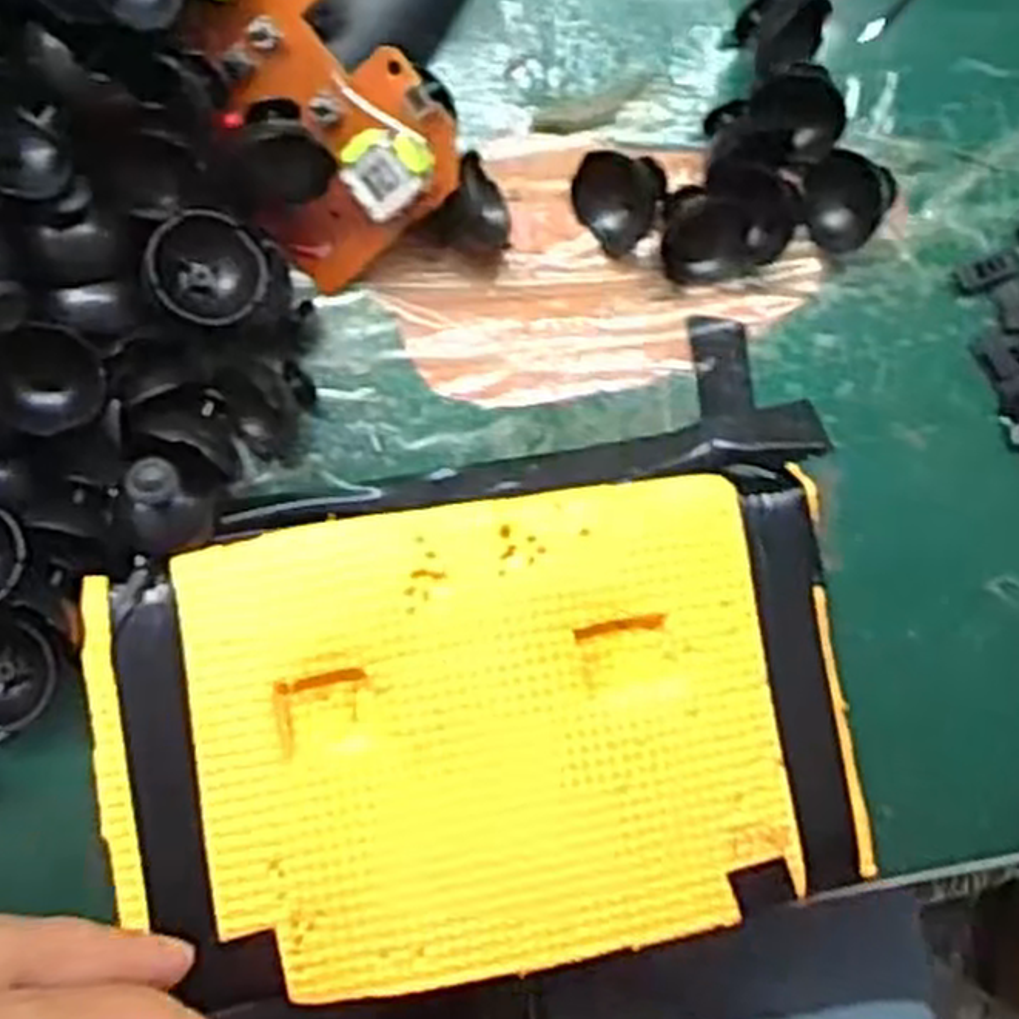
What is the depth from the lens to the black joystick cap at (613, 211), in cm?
32.6
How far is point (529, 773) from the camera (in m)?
0.306
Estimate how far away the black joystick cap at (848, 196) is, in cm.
32.8
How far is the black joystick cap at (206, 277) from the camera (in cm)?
29.2
